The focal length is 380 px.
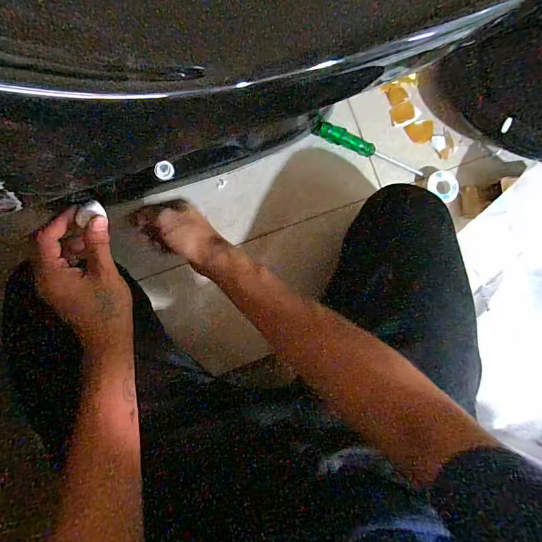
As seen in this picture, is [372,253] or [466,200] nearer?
[372,253]

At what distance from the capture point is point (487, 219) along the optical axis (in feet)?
2.021

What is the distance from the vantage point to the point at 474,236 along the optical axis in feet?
2.058

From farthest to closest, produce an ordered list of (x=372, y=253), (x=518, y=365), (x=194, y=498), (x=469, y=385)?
(x=518, y=365), (x=372, y=253), (x=469, y=385), (x=194, y=498)

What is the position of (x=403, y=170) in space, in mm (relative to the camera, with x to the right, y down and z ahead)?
(211, -163, 622)

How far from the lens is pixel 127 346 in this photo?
1.143 ft

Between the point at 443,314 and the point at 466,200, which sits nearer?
the point at 443,314

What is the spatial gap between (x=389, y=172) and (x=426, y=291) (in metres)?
0.231

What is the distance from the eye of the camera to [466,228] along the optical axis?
62.8 centimetres

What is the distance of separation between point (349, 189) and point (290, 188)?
94 mm

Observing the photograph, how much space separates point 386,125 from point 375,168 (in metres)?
0.076

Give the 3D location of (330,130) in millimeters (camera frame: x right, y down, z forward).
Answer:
(90, -217, 580)

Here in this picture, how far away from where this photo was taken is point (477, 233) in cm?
62.6

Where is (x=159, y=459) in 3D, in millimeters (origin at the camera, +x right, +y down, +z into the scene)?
(-115, 192, 402)

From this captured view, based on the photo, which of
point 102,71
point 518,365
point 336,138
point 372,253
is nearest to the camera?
point 102,71

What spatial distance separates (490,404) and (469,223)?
35.1 cm

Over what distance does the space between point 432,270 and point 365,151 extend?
225 mm

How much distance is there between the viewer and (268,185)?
580mm

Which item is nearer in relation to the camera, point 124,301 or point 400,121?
point 124,301

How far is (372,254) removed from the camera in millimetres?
510

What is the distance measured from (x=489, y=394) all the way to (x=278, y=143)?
60.0cm

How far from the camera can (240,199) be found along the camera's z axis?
566 millimetres

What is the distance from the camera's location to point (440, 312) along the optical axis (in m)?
0.468
